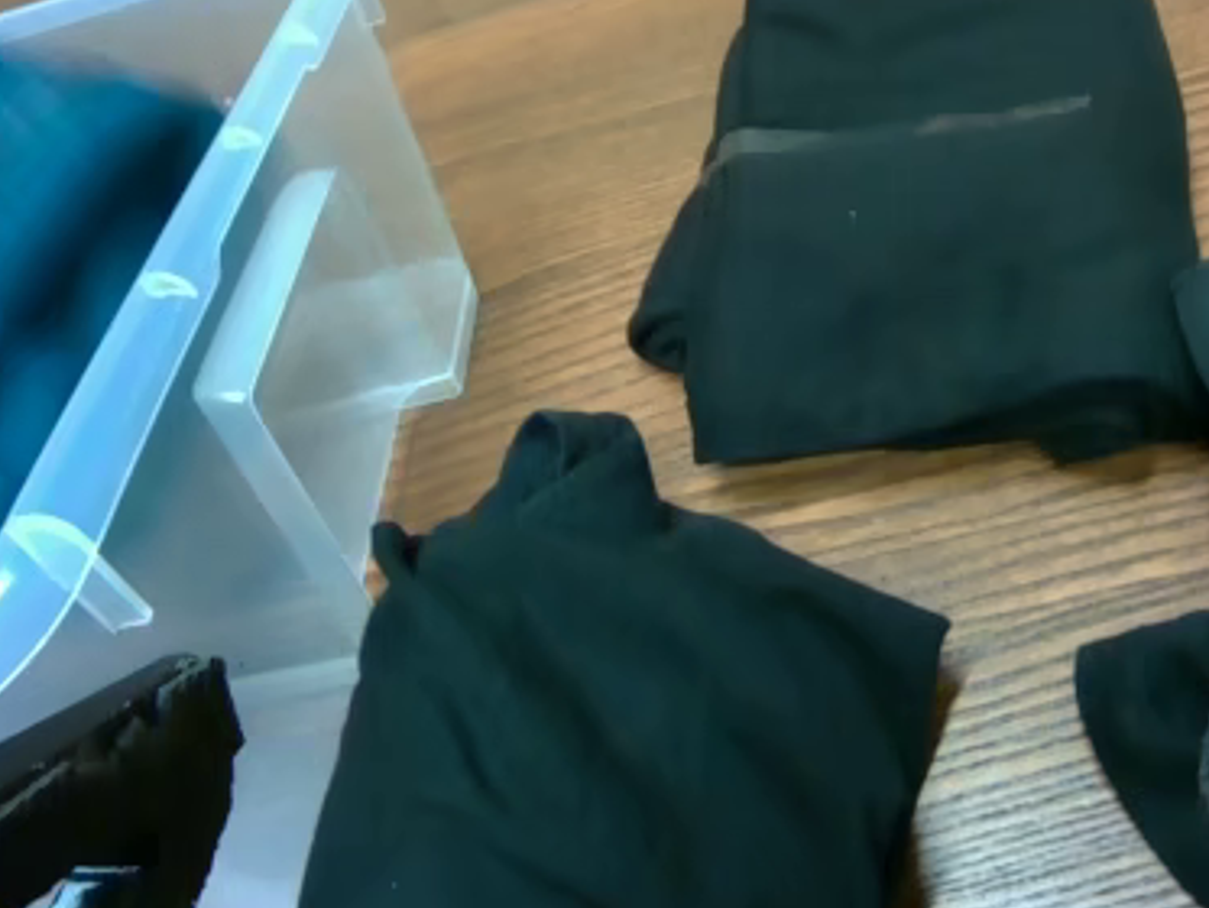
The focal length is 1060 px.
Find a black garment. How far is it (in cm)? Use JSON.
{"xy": [617, 692], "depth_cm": 21.1}
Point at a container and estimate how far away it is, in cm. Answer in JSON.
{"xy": [179, 351], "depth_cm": 19.0}
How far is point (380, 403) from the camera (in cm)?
33.3
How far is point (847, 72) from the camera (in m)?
0.36
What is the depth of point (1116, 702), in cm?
21.2
